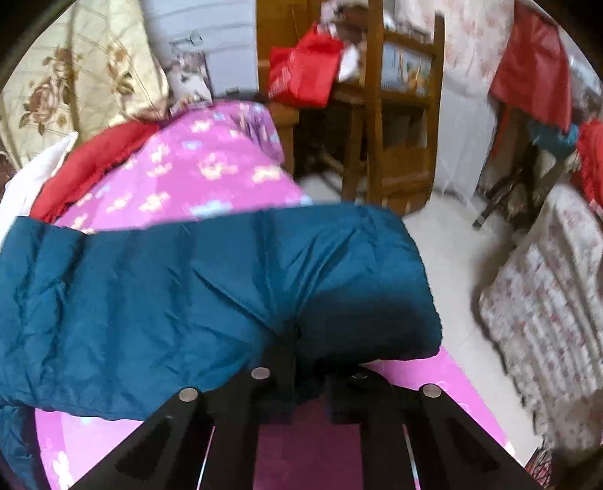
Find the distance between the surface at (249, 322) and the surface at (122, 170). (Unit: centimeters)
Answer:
It comes to 44.7 centimeters.
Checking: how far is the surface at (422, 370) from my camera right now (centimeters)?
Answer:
The depth is 12.1 centimeters.
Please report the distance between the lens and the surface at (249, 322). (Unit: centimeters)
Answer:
12.5 centimeters or so.
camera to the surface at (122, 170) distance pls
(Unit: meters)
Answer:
It's about 0.353 meters away.
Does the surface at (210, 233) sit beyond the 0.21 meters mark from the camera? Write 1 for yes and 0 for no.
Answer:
0
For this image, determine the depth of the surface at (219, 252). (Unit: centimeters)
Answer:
Looks like 15.5 centimeters.
